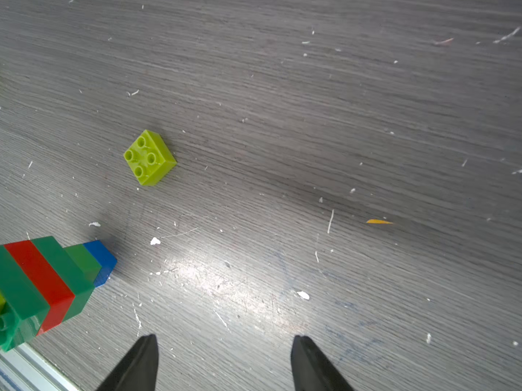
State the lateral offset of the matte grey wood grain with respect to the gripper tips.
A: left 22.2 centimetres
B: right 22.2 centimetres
A
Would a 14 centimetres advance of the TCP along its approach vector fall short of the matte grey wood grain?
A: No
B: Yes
B
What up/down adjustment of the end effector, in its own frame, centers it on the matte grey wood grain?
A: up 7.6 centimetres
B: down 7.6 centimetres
A
